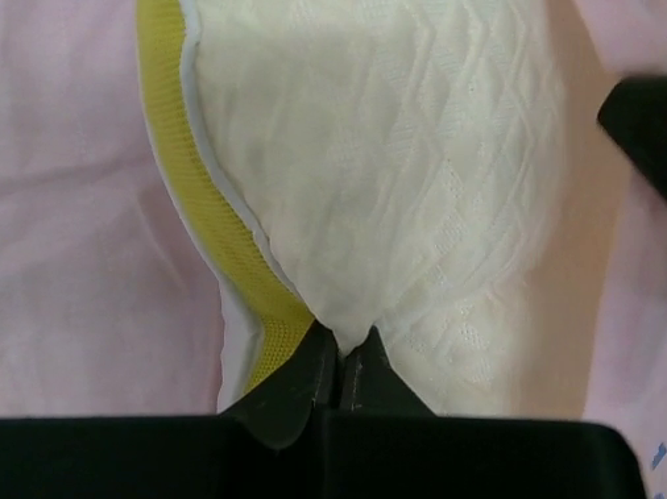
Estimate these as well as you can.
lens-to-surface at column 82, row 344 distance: 18.0cm.
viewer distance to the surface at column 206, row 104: 15.9cm.
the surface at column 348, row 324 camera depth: 13.9cm.
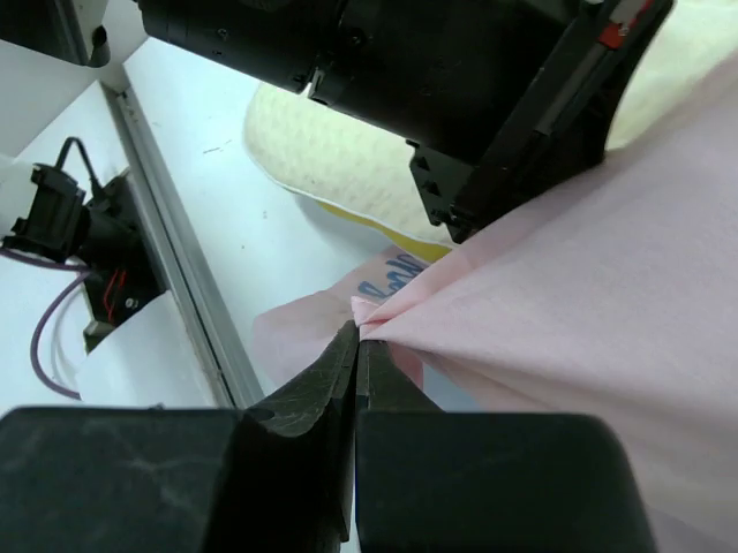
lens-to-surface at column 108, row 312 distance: 50.9cm.
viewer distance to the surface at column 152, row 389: 44.6cm.
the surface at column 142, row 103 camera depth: 60.8cm.
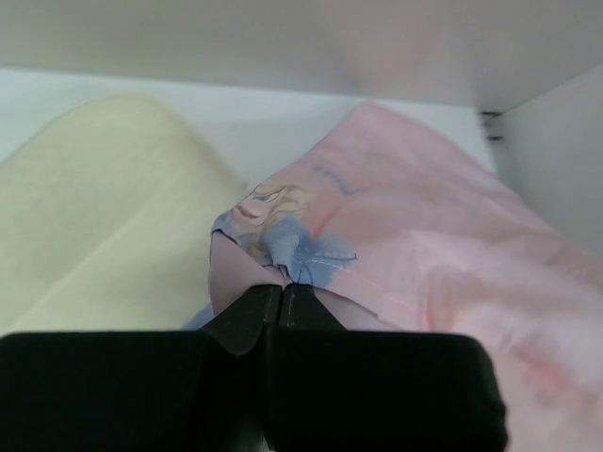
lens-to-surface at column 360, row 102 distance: 61.0cm.
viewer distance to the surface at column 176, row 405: 3.3cm.
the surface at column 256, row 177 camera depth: 49.3cm.
